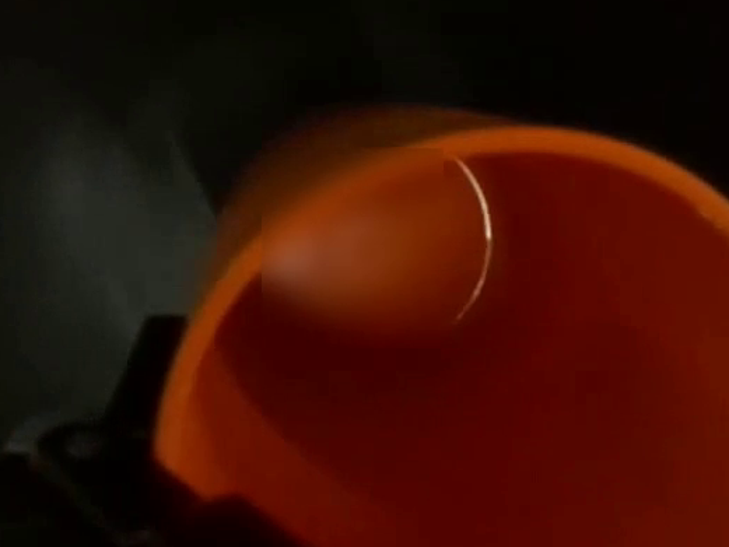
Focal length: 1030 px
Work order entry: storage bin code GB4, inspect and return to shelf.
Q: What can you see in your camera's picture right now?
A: A dark, blurry close-up shows a round orange container with a deep red interior and a thin bright curved line near its rim.
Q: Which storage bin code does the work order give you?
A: GB4
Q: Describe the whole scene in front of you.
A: A large orange container with a rounded rim fills much of the view, and its inside looks dark red. A hazy patch and a thin, bright curved line appear near the upper part of the rim. The surroundings are mostly black and dark grey, with a dark shape at the lower left.
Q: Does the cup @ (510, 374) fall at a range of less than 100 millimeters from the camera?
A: no
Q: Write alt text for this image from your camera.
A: Blurry close-up of an orange, round-rimmed container against a dark background.
